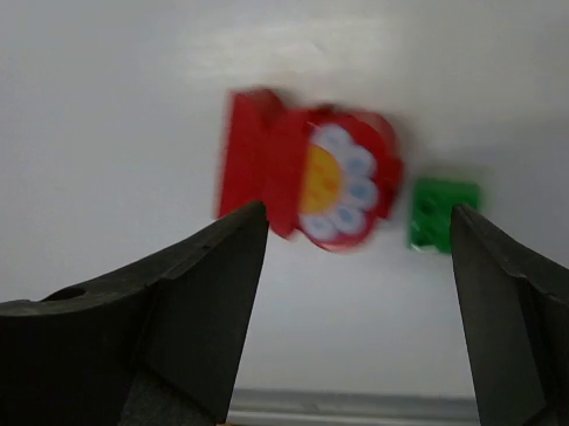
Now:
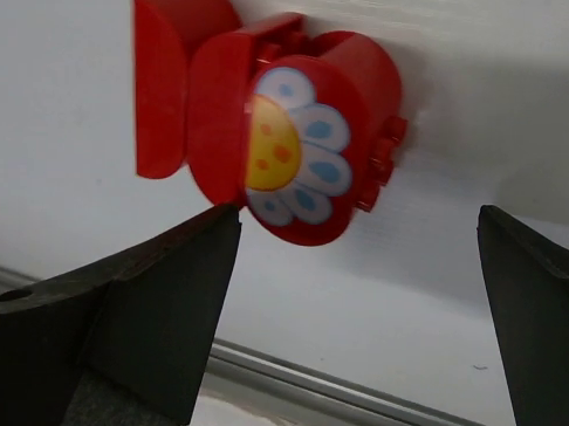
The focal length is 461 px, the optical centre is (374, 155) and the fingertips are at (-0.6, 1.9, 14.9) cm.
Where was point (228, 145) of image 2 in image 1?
[289, 186]
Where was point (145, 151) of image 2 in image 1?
[228, 201]
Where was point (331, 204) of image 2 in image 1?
[363, 215]
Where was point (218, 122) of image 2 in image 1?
[283, 170]
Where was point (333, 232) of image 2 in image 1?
[364, 237]
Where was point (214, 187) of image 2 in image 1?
[278, 220]
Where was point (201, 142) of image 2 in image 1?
[271, 187]
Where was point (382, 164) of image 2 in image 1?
[393, 185]
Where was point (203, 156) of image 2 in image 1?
[271, 198]
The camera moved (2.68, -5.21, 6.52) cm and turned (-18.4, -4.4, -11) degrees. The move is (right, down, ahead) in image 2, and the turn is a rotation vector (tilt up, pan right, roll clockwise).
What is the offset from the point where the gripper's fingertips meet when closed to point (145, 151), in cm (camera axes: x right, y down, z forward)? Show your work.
Same point in image 1: (228, 201)
Lens distortion: small
Corrected for the turn = (228, 201) rotated by (18.4, 4.4, 11) degrees = (271, 27)
Disparity in x = 271 - 145 = 126 px
Pixels from centre = 271 - 374 = -103 px
Depth = (focal length × move right - pixels from centre × move ahead) / disparity = (461 × 2.68 - (-103) × 6.52) / 126 = (1235.48 - (-671.56)) / 126 = 1907.04 / 126 = 15.1 cm
Right of the camera = (x - centre x) × depth / focal length = (145 - 374) × 15.1 / 461 = -7.5 cm
Down from the camera = (y - centre y) × depth / focal length = (151 - 155) × 15.1 / 461 = -0.1 cm
From the fingertips = (right, down, depth) - fingertips = (-7.5, -0.1, 15.1) - (-0.6, 1.9, 14.9) = (-6.9, -2.0, 0.2) cm
Is that point where the fingertips would close? no
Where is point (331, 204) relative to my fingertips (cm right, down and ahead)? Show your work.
Same point in image 1: (363, 215)
Lens distortion: small
Corrected for the turn = (363, 215) rotated by (18.4, 4.4, 11) degrees = (402, 67)
Disparity in y = 67 - 204 = -137 px
Pixels from centre = 67 - 155 = -88 px
Depth = (focal length × move down - pixels from centre × move ahead) / disparity = (461 × (-5.21) - (-88) × 6.52) / (-137) = (-2401.81 - (-573.76)) / (-137) = -1828.05 / (-137) = 13.3 cm
Right of the camera = (x - centre x) × depth / focal length = (331 - 374) × 13.3 / 461 = -1.2 cm
Down from the camera = (y - centre y) × depth / focal length = (204 - 155) × 13.3 / 461 = 1.4 cm
From the fingertips = (right, down, depth) - fingertips = (-1.2, 1.4, 13.3) - (-0.6, 1.9, 14.9) = (-0.6, -0.5, -1.6) cm
Is that point where the fingertips would close? maybe
